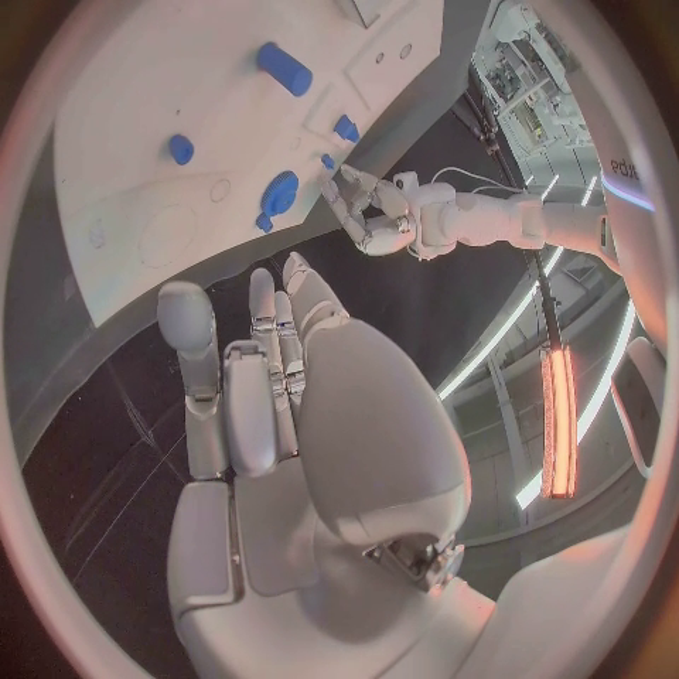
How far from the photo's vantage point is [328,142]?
0.223 metres

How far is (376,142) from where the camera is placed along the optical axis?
338mm

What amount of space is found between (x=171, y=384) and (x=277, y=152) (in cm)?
68.8

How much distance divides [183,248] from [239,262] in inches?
5.77

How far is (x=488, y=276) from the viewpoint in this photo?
85.7 centimetres

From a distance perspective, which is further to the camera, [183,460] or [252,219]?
[183,460]

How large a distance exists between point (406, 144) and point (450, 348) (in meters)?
0.973

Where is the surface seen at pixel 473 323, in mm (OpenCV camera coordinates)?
(862, -77, 996)

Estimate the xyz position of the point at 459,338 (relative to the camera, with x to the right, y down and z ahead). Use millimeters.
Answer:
(790, 0, 1055)

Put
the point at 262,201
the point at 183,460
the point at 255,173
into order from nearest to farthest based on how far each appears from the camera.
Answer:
the point at 255,173 < the point at 262,201 < the point at 183,460

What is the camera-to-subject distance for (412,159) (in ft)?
1.866

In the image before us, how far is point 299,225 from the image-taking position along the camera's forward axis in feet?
1.337

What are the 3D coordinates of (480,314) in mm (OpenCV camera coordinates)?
(897, -118, 966)

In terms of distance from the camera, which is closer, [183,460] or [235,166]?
[235,166]

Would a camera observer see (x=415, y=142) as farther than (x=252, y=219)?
Yes

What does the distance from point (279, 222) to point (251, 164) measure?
0.161m

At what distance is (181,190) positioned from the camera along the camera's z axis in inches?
4.42

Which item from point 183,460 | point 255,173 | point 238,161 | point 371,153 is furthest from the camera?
point 183,460

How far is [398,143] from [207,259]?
0.565m

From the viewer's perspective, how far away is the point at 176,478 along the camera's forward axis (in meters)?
0.443

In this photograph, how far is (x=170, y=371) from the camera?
0.533m

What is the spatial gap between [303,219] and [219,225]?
0.796 ft

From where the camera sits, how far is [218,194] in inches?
6.05
